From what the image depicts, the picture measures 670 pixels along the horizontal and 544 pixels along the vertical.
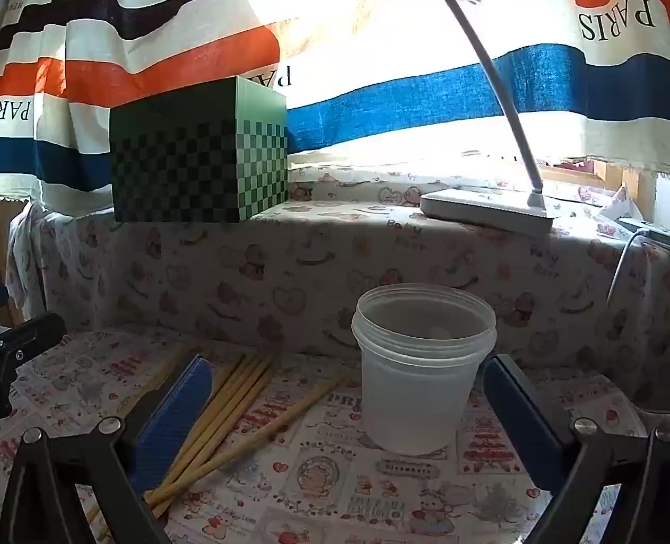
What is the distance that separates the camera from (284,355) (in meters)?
0.34

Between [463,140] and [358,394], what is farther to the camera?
[463,140]

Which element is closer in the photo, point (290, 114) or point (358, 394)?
point (358, 394)

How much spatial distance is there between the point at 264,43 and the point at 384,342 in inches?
15.98

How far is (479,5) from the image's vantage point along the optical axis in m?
0.22

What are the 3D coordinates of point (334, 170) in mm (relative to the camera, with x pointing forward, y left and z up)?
(383, 1, 122)

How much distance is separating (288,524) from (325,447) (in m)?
0.07

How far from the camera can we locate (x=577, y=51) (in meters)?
0.18

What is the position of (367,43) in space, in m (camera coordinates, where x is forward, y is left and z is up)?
(0.325, -0.037, 0.279)

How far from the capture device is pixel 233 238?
309mm

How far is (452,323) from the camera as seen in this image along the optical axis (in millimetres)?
236

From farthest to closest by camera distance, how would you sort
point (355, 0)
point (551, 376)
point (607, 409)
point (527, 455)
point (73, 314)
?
1. point (73, 314)
2. point (355, 0)
3. point (551, 376)
4. point (607, 409)
5. point (527, 455)

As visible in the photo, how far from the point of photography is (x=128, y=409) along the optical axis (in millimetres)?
228

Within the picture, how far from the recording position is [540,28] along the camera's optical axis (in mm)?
182

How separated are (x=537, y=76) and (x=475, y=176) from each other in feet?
0.53

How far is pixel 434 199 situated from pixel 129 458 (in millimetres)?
295

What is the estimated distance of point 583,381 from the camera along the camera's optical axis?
9.60 inches

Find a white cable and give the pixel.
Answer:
[624,252]

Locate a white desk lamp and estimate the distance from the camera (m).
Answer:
(486, 209), 0.260 m
